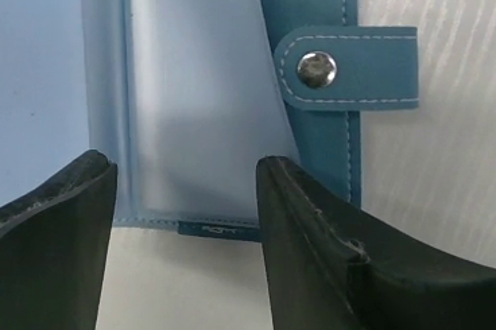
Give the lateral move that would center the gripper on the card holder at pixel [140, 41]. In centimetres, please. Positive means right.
-1.5
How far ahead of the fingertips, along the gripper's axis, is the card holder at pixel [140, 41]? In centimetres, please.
3.7
